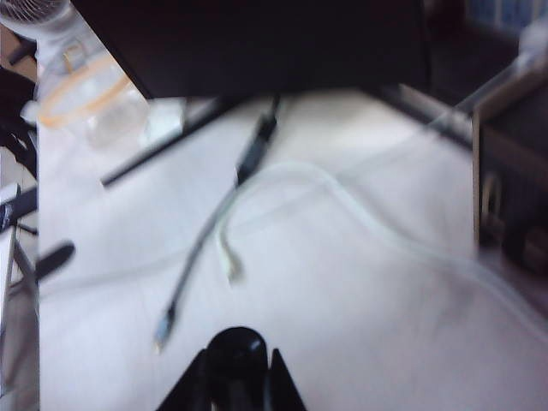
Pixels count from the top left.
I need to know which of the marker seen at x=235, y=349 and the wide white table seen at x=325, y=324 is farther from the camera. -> the wide white table
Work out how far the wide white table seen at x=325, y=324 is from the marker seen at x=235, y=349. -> 8 inches
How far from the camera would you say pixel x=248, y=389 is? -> 3 inches
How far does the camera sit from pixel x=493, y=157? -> 8 inches
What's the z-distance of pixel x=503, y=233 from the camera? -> 9 inches
